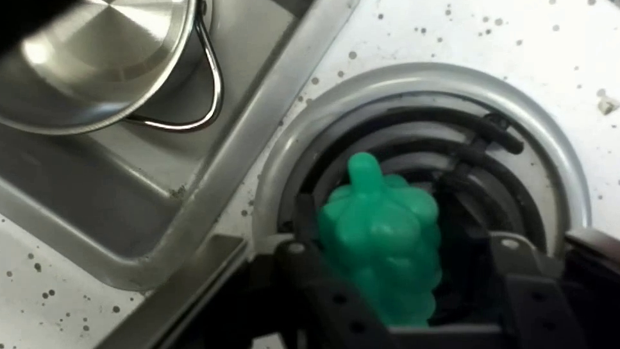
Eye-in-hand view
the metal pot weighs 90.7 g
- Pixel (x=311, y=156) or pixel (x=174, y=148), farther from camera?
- Pixel (x=174, y=148).
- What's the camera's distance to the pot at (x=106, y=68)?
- 24.5cm.
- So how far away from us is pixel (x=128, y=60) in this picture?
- 24.6cm.
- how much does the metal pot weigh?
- 90.7 g
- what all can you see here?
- a metal pot, a sink, a stove burner, a green toy, a speckled countertop and a gripper
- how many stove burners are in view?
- just one
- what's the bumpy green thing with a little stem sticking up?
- it looks like a toy bunch of grapes.
